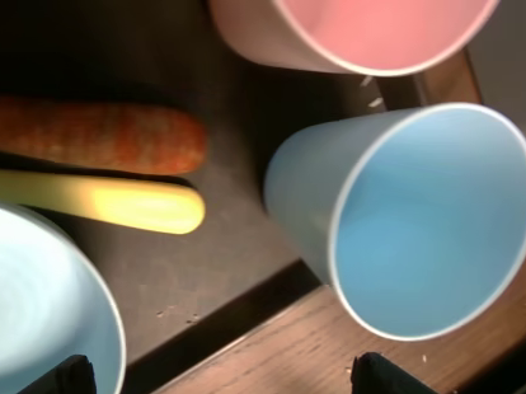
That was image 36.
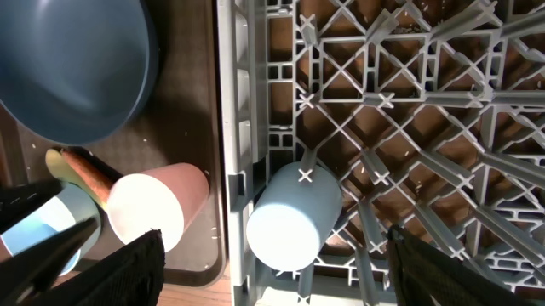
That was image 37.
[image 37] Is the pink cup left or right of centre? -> Left
